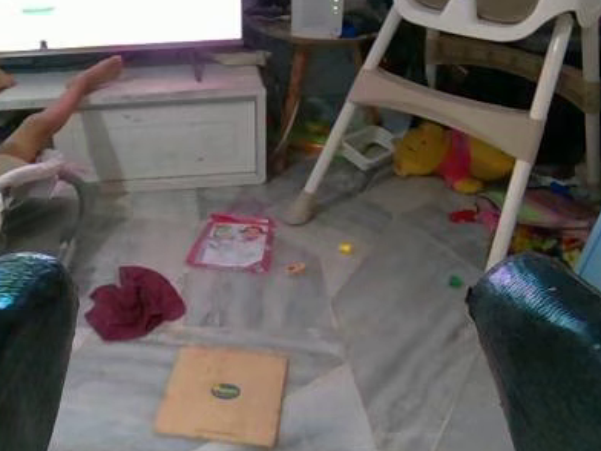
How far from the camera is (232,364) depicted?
114.2 centimetres

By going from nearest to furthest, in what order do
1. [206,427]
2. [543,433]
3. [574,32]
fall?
[543,433]
[206,427]
[574,32]

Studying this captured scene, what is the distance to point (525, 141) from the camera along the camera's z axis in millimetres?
1239

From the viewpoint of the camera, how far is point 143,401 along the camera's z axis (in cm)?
105.8

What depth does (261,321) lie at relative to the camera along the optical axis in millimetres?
1244

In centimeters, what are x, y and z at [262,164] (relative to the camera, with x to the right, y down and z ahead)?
(-10.3, -16.1, 168.2)

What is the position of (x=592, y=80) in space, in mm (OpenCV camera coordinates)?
(613, -304, 1402)

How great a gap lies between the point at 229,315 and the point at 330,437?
35.2 cm

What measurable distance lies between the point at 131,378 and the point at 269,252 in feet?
1.532

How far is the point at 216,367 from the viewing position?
1.133 m

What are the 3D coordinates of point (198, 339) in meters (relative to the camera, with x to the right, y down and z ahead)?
(-0.200, 0.224, 1.194)

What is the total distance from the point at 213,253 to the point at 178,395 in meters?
0.428

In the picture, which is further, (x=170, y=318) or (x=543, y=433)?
(x=170, y=318)

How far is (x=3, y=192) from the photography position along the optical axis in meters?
1.129

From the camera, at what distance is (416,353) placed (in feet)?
3.894

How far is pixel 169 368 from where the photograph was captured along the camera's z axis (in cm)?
112.4

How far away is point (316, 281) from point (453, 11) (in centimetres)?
60.5

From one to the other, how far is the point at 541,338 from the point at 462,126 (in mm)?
1266

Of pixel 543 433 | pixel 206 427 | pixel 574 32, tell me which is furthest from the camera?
pixel 574 32

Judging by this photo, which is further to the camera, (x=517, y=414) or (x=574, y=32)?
(x=574, y=32)

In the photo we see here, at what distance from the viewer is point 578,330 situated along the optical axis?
0.264 ft

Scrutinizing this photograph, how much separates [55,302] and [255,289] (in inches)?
49.23

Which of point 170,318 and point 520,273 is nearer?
point 520,273
